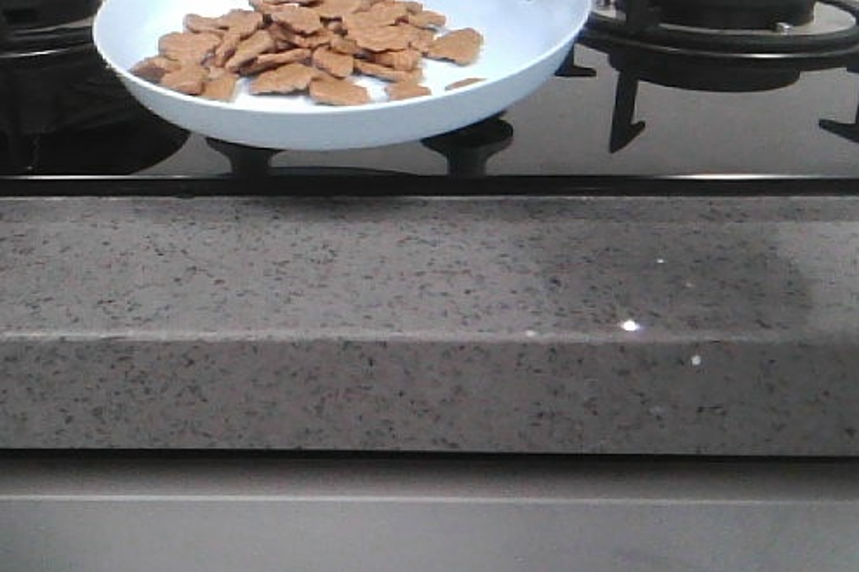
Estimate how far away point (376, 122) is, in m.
0.253
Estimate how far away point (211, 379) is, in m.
0.238
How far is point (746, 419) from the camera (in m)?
0.240
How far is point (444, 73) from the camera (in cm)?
30.1
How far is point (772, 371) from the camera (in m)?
0.234
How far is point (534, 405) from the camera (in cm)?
23.9
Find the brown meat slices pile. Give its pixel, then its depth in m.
(352, 46), 0.302 m
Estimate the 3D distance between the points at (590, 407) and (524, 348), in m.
0.028
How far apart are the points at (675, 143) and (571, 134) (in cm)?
5.7
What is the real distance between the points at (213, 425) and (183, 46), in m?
0.141
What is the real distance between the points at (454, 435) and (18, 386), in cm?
12.4
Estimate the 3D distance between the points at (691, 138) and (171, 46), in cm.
31.3
